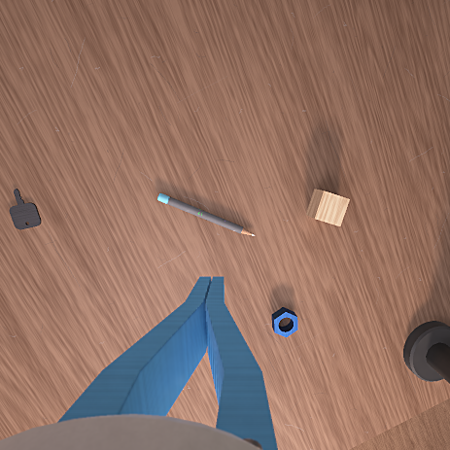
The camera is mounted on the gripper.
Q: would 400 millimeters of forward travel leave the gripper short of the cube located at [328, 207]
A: nope
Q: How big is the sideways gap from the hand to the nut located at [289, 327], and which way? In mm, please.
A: right: 57 millimeters
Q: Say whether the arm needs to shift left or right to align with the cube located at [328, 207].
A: right
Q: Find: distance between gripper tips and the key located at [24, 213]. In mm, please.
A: 360 millimeters
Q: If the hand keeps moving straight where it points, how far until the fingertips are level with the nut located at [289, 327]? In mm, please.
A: 278 millimeters
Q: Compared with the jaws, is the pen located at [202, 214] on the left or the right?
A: left
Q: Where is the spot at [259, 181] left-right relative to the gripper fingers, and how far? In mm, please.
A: right: 17 millimeters
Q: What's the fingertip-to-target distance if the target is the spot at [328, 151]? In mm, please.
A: 348 millimeters
